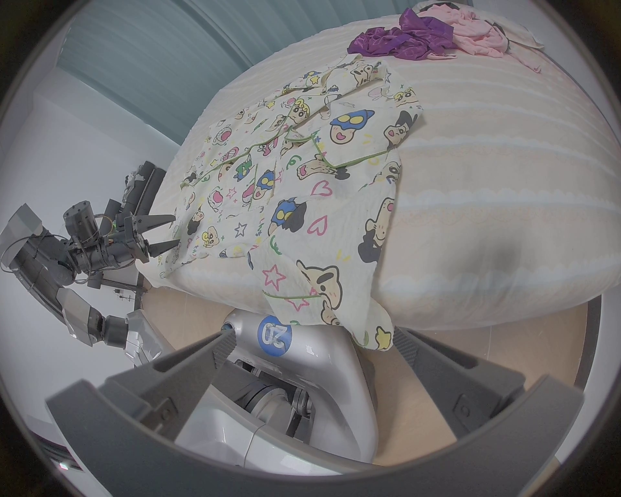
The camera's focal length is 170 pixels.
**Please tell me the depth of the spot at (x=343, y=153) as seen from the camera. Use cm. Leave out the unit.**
16.8

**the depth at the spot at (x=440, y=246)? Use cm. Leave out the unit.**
11.7

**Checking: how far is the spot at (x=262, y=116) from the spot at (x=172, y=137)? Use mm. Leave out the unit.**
2538

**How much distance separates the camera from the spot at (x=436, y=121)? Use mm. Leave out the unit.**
141

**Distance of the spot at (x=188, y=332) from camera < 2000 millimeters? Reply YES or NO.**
YES.

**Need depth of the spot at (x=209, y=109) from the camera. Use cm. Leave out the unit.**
76.6

